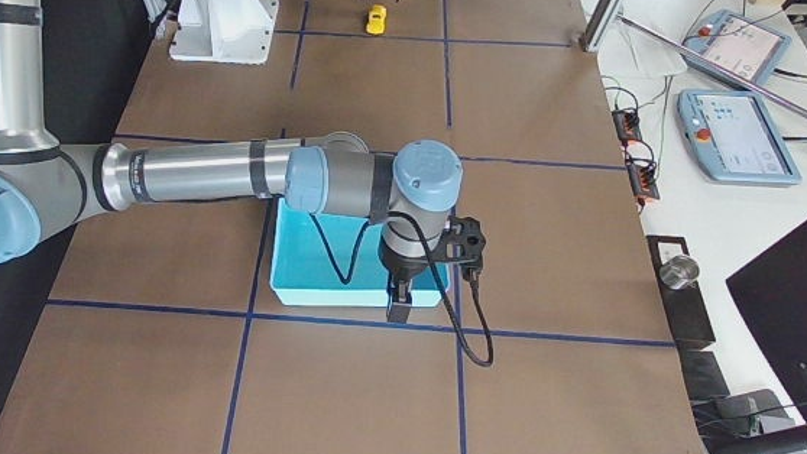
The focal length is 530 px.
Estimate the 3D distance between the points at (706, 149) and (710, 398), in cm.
61.6
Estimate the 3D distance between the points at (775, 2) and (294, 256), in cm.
175.4
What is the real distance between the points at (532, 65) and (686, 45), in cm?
53.5
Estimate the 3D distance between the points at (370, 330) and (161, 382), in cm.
38.8
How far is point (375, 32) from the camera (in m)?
1.47
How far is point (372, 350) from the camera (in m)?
0.99
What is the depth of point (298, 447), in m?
0.90
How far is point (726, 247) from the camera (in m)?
1.22
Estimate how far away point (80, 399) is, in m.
0.94
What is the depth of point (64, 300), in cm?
104.0
